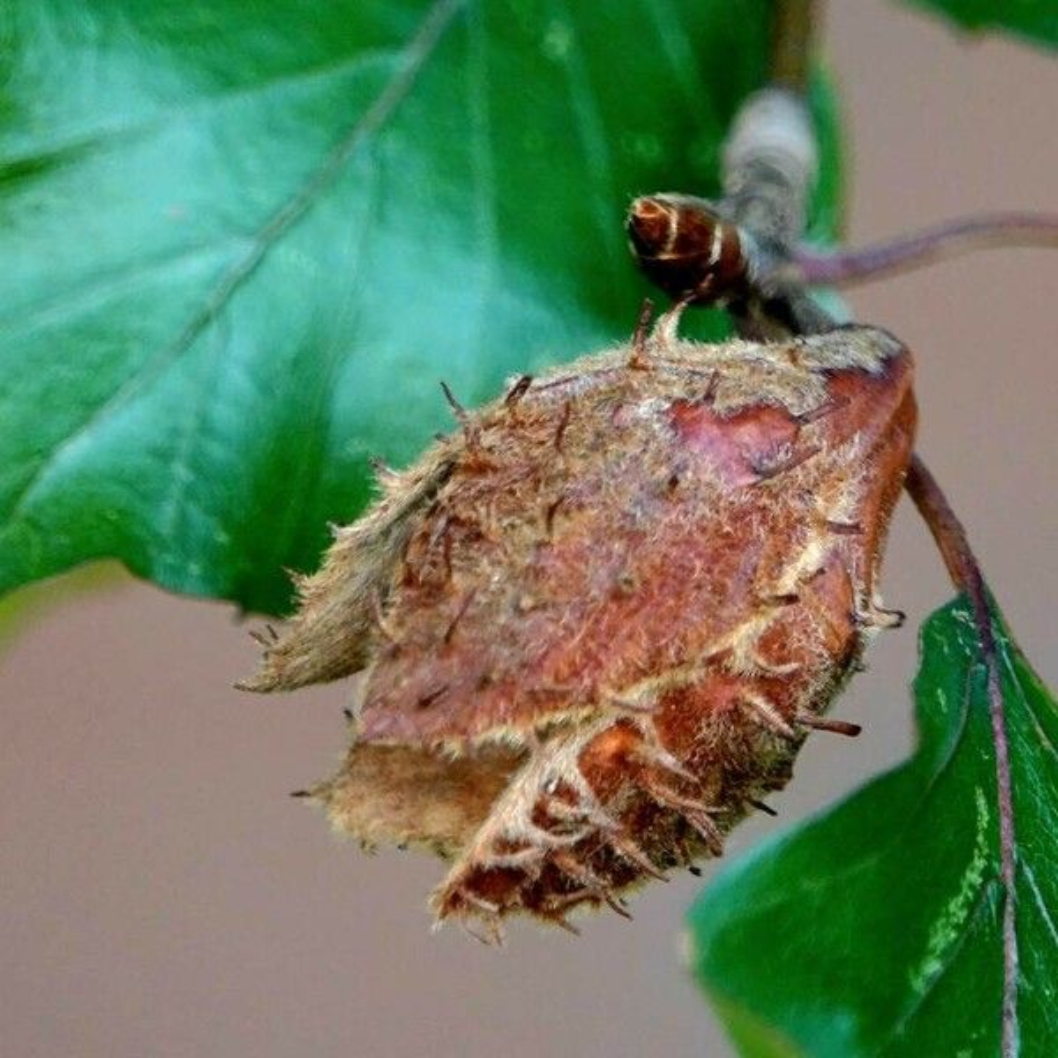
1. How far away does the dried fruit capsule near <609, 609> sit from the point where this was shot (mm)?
Depth: 80 millimetres.
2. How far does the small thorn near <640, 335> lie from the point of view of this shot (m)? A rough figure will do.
I'd estimate 0.08 metres.
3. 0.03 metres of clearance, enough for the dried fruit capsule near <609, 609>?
Yes
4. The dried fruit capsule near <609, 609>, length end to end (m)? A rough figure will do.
0.02 metres.
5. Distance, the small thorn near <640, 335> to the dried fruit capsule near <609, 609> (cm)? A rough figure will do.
I'd say 1 centimetre.
